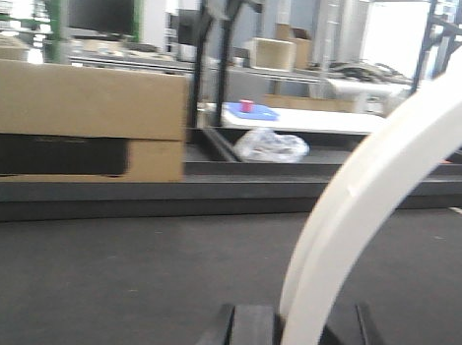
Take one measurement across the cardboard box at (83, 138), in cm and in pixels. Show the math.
Physical size ≈ 19.6 cm
Edge pixels: (83, 181), (84, 68)
Apparent size = √((84 - 83)² + (181 - 68)²) = 113 px
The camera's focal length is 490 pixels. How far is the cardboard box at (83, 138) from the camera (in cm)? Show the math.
Depth = focal length · physical size / apparent size = 490 · 19.6 / 113 = 85.0 cm
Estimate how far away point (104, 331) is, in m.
0.640
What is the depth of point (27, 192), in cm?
82.7
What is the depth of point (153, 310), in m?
0.696
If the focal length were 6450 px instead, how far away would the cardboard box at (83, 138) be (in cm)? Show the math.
Depth = focal length · physical size / apparent size = 6450 · 19.6 / 113 = 1118.8 cm
